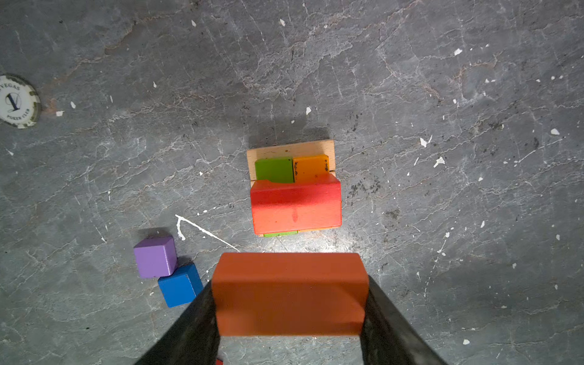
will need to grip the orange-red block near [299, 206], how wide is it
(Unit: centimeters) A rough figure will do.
About 3 centimeters, judging by the image.
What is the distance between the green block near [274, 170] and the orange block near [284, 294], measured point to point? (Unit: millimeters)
Around 95 millimeters, point to point.
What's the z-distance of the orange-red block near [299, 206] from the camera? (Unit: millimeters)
It's roughly 132 millimeters from the lens.
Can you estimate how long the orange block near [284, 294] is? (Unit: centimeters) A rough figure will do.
It comes to about 6 centimeters.
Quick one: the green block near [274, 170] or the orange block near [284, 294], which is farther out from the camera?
Looks like the green block.
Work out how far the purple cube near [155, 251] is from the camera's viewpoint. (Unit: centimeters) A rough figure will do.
19 centimeters, roughly.
